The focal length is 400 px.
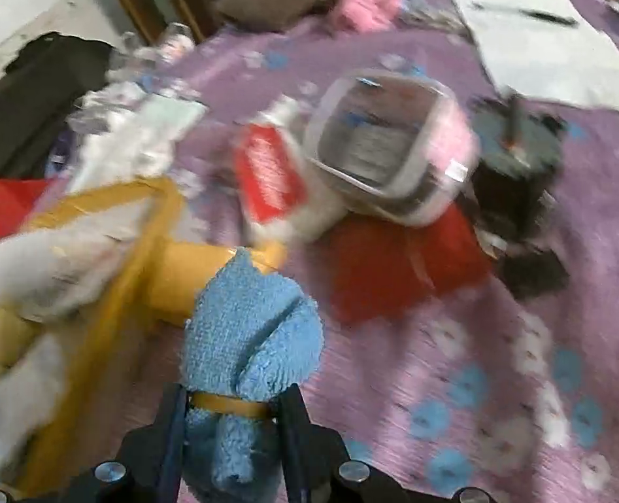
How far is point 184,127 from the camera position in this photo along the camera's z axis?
39.4 centimetres

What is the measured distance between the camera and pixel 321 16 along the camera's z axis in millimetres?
530

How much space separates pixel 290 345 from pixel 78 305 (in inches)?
6.29

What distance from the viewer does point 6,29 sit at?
3.401 feet

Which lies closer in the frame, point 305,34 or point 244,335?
point 244,335

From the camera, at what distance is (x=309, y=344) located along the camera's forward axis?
4.65 inches

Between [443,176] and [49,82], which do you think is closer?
[443,176]

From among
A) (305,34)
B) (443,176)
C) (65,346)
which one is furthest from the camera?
(305,34)

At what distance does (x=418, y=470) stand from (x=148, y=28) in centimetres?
174.8

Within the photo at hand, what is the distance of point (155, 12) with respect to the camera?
1.399 metres

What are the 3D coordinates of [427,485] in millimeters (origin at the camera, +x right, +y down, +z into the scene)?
(53, 93, 142)

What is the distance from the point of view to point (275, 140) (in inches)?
10.37

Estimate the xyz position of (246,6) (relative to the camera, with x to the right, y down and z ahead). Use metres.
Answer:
(-0.075, -0.366, 0.517)

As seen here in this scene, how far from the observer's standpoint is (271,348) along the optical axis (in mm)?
109

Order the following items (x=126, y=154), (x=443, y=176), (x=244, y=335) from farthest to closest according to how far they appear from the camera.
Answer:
1. (x=126, y=154)
2. (x=443, y=176)
3. (x=244, y=335)

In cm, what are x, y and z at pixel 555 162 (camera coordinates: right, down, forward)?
(12.8, -4.7, 17.6)

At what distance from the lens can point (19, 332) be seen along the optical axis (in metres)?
0.229

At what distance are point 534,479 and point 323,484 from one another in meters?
0.116

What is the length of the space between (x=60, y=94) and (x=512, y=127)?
1395 mm

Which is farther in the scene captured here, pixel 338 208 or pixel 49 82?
pixel 49 82

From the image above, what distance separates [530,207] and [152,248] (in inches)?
8.63

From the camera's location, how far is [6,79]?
1.003 meters

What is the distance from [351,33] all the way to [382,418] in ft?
1.458
